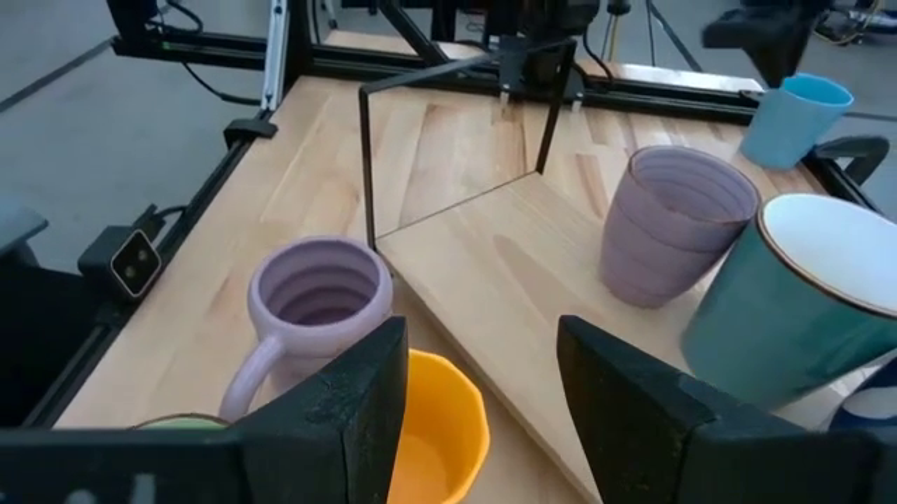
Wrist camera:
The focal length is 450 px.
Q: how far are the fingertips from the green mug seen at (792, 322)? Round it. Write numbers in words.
twenty-three centimetres
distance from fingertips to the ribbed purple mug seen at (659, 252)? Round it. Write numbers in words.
twenty-four centimetres
